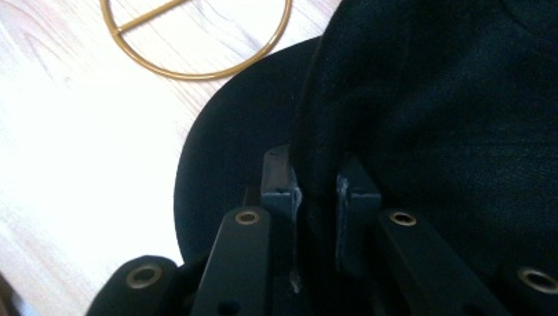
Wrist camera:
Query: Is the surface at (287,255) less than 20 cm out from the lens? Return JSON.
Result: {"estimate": true}
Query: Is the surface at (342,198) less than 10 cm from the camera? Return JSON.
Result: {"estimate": true}
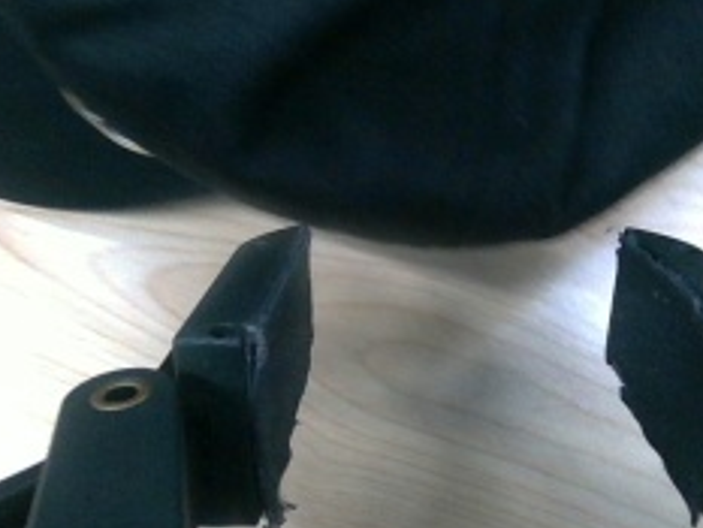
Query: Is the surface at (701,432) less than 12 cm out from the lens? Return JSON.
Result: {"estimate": true}
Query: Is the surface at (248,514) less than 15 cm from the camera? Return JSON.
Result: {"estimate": true}
